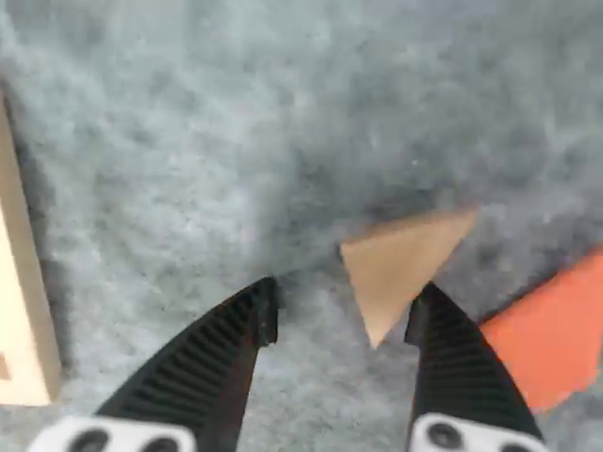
point (95, 280) camera distance (inches): 4.7
true distance point (211, 153) to point (375, 240) (inches): 1.8
distance from point (233, 66) to point (95, 280) (inches): 2.8
point (409, 130) z distance from camera (inches): 4.0
point (375, 240) depth from viewpoint (inches): 4.2
point (211, 153) depth (inches): 4.1
